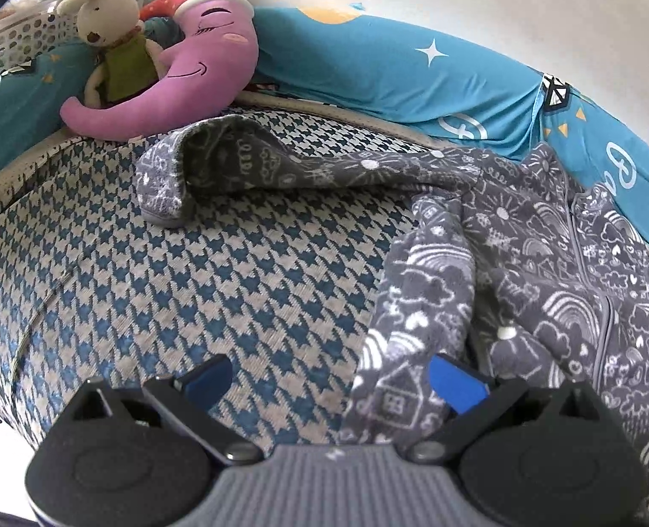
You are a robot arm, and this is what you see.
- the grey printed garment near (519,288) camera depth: 195mm
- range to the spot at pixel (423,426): 136mm
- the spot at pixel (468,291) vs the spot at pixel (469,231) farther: the spot at pixel (469,231)
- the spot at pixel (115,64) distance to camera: 339mm
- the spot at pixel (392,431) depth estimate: 134mm
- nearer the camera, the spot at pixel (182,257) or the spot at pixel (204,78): the spot at pixel (182,257)
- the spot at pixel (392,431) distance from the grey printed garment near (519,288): 139mm
